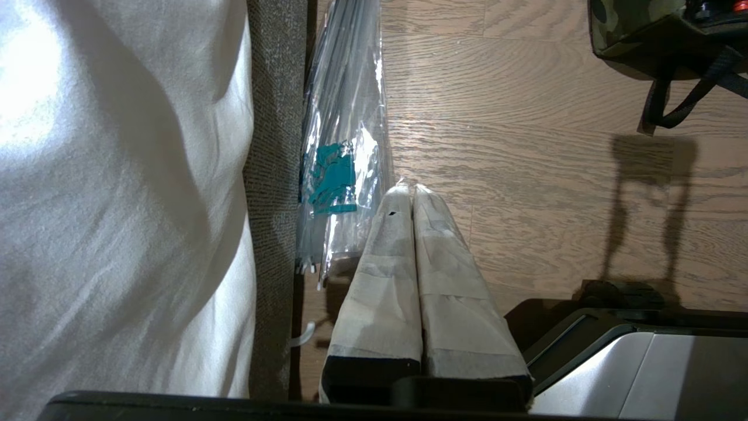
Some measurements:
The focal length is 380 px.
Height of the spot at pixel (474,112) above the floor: 0 cm
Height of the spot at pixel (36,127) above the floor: 51 cm
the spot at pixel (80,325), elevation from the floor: 48 cm
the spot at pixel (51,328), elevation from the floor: 49 cm
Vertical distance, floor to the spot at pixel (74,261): 49 cm
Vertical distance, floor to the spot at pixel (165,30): 43 cm
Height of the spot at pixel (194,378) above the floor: 40 cm
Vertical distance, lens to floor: 62 cm
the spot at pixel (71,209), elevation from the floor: 50 cm
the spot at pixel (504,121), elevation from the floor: 0 cm
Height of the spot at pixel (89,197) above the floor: 49 cm
